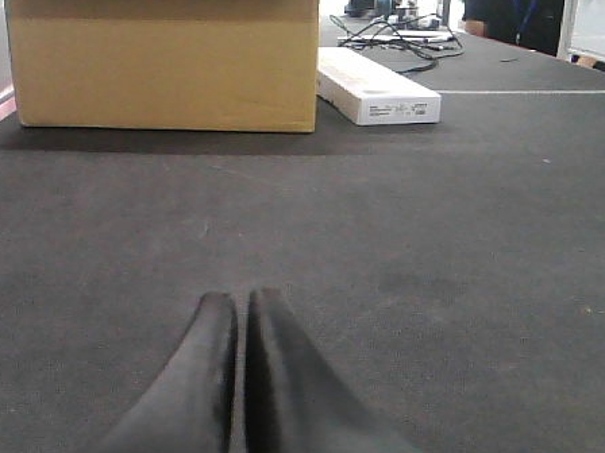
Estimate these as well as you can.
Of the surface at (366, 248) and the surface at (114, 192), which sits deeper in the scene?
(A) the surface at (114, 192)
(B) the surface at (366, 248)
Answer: A
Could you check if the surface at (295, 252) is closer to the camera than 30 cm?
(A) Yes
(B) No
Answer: B
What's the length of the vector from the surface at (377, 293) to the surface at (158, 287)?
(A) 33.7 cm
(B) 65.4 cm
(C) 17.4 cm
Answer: C
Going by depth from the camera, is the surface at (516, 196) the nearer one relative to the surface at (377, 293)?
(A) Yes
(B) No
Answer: B
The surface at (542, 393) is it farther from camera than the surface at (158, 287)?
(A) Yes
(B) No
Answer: B
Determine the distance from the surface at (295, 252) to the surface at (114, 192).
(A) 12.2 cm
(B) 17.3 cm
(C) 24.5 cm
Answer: C
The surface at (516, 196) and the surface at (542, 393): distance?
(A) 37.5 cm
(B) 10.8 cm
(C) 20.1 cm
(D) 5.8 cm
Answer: A
